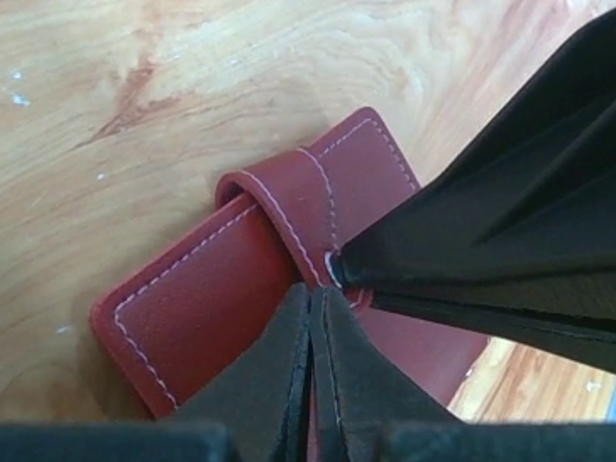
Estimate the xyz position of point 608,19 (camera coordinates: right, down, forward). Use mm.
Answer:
(58, -41, 138)

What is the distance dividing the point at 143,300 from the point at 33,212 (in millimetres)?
25

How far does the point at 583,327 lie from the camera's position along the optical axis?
0.12m

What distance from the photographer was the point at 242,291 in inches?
5.79

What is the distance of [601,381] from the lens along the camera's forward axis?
312 millimetres

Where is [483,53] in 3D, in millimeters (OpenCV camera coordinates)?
(71, -72, 293)

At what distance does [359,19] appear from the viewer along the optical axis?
8.97 inches

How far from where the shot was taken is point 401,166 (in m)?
0.19

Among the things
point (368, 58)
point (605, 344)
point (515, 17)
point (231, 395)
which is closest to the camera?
point (231, 395)

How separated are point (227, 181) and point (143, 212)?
2.0cm

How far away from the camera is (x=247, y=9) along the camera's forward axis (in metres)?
0.19

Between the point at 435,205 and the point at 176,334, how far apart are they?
0.196 ft

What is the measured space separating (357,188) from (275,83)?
0.04 m

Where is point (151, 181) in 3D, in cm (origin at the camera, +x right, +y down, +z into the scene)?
(-3.2, -1.0, 15.3)

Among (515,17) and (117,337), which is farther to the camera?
(515,17)

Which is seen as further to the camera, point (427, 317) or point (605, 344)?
point (427, 317)

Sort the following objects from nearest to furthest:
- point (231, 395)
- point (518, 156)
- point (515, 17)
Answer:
point (231, 395) → point (518, 156) → point (515, 17)

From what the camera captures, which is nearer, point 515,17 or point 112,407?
point 112,407

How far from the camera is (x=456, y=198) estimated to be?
15.2cm

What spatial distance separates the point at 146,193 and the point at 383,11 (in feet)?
0.41

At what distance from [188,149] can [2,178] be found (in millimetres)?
44

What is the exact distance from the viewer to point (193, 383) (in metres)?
0.14

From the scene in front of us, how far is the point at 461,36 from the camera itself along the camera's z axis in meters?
0.28
